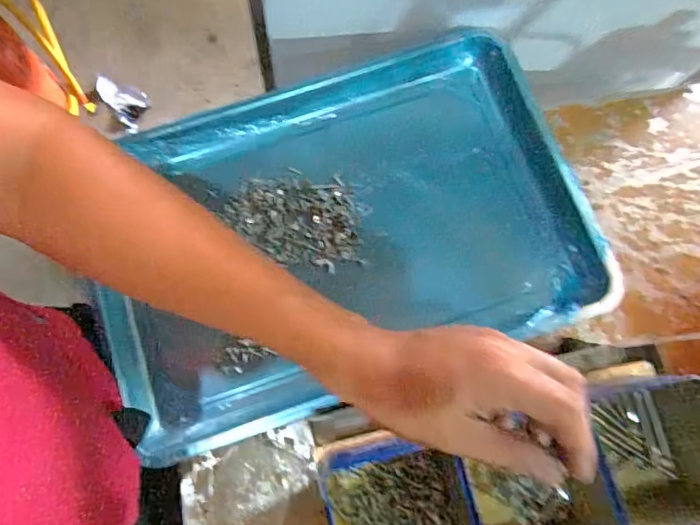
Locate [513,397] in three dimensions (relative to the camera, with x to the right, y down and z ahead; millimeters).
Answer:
(86, 72, 269)

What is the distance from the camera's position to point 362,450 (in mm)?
492

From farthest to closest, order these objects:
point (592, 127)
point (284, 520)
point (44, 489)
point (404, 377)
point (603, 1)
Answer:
point (592, 127)
point (603, 1)
point (284, 520)
point (44, 489)
point (404, 377)

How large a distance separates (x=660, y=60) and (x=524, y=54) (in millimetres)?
183

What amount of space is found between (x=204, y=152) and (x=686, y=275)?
64.3 centimetres

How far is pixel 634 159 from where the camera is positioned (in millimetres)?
686

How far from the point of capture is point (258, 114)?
2.107ft

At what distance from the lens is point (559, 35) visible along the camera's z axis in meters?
0.67

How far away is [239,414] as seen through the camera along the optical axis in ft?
1.89

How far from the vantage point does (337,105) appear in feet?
2.18

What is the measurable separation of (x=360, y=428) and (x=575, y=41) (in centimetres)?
57.2

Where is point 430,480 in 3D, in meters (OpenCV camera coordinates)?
(0.075, 0.208, 0.477)

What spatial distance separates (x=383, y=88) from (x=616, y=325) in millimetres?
421

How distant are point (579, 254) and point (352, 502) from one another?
38.6 centimetres

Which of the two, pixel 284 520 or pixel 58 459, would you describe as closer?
pixel 58 459

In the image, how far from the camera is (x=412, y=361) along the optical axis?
0.948 feet

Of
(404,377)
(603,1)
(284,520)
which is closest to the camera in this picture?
(404,377)

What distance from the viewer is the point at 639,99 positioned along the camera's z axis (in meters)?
0.70

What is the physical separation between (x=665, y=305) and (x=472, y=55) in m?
0.40

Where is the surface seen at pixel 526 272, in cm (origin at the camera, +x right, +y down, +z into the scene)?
(21.7, 1.2, 62.7)

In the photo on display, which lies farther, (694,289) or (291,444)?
(694,289)

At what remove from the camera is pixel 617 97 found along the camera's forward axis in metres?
0.71

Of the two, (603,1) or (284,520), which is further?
(603,1)
